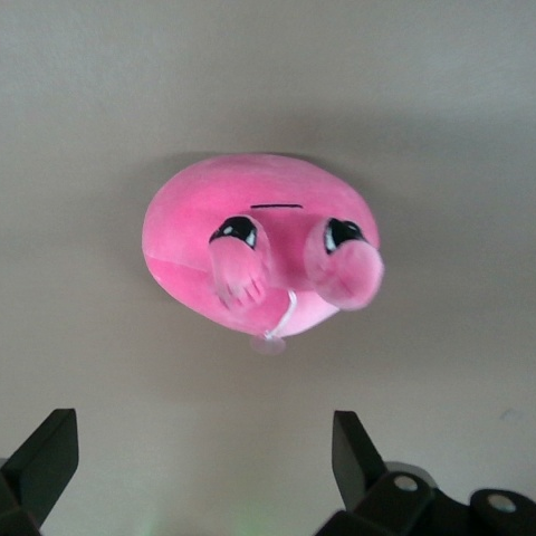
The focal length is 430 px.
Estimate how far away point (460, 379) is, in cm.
51.1
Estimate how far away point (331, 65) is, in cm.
37.6
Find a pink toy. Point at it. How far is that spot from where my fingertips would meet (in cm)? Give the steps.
Where the fingertips would meet: at (205, 436), depth ~ 16.4 cm
Pink toy: at (259, 240), depth ~ 25.0 cm
Ahead = object depth - fingertip depth = 25.0 - 16.4 = 8.6 cm
Right of the fingertips ~ 2.6 cm
Down from the fingertips ~ -8.1 cm
Total distance = sqrt(ahead**2 + right**2 + down**2) = sqrt(8.6**2 + 2.6**2 + (-8.1)**2) = 12.1 cm
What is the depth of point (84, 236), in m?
0.43
